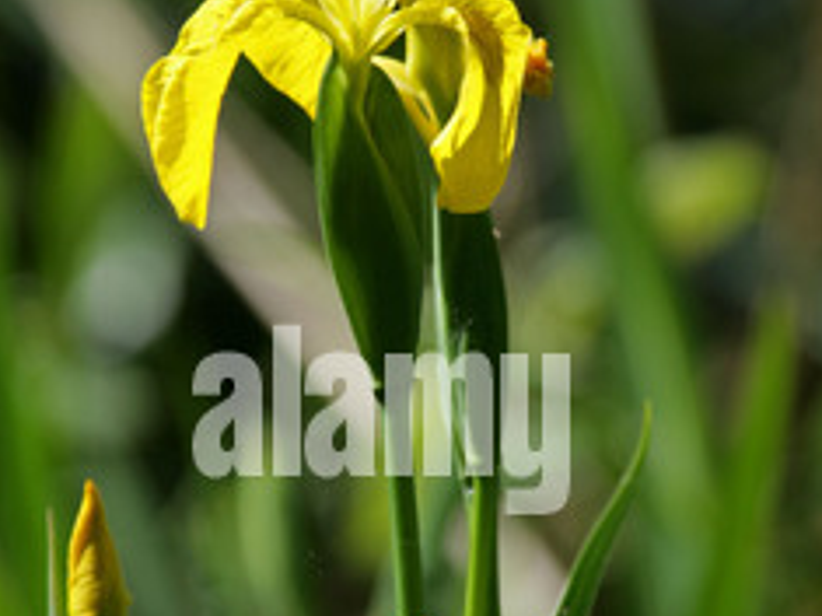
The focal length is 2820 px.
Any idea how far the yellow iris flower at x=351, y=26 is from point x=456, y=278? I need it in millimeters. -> About 58 mm apart.
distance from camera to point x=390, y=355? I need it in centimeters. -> I'd say 57.7 cm.
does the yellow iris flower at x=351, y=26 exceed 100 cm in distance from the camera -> no
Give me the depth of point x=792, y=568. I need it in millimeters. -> Approximately 1298 mm.
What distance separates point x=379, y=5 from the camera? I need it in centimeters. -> Roughly 56.7 cm.
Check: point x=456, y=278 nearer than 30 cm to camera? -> no
